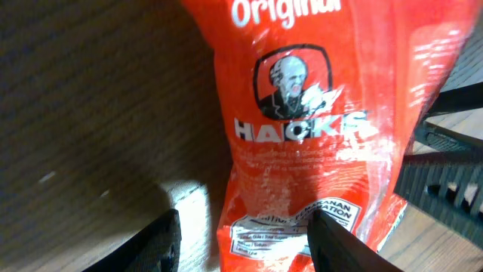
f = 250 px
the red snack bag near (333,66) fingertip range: 6.5 centimetres.
